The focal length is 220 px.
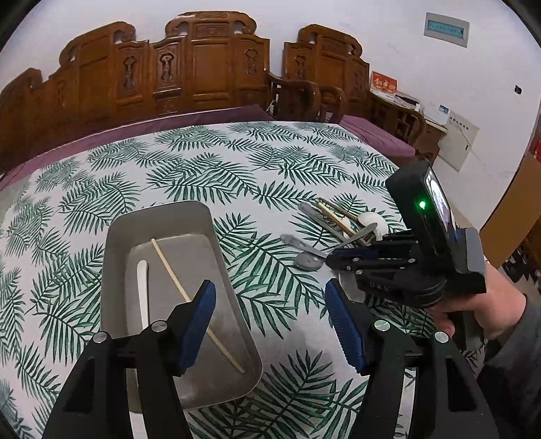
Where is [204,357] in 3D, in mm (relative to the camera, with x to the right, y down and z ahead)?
(-61, 126, 165)

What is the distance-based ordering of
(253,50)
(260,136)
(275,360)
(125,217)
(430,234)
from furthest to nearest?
(253,50) → (260,136) → (125,217) → (275,360) → (430,234)

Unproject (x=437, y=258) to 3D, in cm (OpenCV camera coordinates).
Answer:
(12.7, 2.8, 12.8)

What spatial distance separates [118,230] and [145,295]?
82 mm

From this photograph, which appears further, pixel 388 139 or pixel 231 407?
pixel 388 139

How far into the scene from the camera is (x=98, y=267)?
0.212 meters

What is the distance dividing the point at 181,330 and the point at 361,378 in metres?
0.189

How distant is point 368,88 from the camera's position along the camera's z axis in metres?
1.325

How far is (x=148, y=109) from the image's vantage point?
3.116 feet

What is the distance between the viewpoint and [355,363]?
0.210ft

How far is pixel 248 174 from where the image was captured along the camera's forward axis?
0.397 m

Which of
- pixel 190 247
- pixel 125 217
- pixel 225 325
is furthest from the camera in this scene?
pixel 190 247

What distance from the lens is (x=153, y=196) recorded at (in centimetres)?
32.4

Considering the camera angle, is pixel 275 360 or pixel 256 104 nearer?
pixel 275 360

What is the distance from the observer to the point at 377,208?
369 millimetres

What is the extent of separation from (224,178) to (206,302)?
303mm

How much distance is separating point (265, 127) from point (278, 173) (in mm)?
268

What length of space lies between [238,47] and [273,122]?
2.563 feet

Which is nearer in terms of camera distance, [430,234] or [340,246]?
[430,234]

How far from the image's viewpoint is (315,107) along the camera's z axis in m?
0.737

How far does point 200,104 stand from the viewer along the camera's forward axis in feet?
3.464

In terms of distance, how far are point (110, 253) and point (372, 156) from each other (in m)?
0.630

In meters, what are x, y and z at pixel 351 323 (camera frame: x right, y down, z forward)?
(0.034, 0.044, 0.079)
